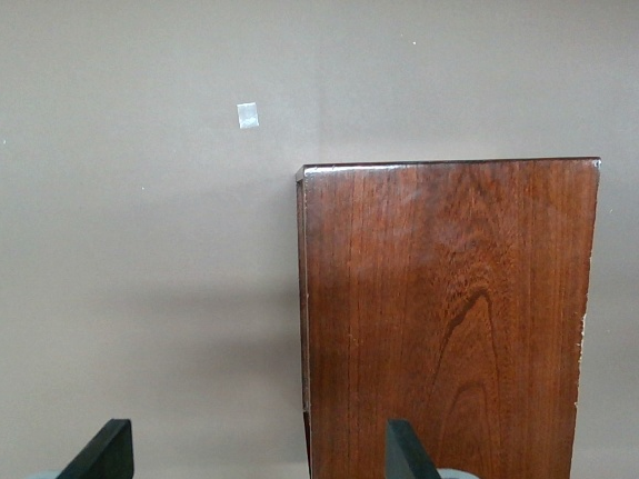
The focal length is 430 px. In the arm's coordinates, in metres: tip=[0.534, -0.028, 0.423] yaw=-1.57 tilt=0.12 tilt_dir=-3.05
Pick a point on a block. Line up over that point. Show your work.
Block: pixel (445, 269)
Spot straight below the gripper: (275, 252)
Error right in the image ~ 0.152 m
Error up in the image ~ 0.017 m (measured in the arm's xy plane; from this camera angle, the point appears below the landing spot)
Image right, in the arm's axes = (cos(yaw), sin(yaw)) = (cos(-1.57), sin(-1.57)) = (0.001, -1.000)
Image up, in the arm's axes = (-sin(yaw), cos(yaw)) = (1.000, 0.001)
Move = error right * image right + error up * image up = 0.152 * (0.001, -1.000) + 0.017 * (1.000, 0.001) = (0.017, -0.152) m
Target = tip + move = (0.534, -0.028) + (0.017, -0.152) = (0.551, -0.180) m
Length of the move = sqrt(0.017**2 + (-0.152)**2) = 0.153 m
Lined up to begin with (within 0.02 m)? 0.153 >= 0.02, so no
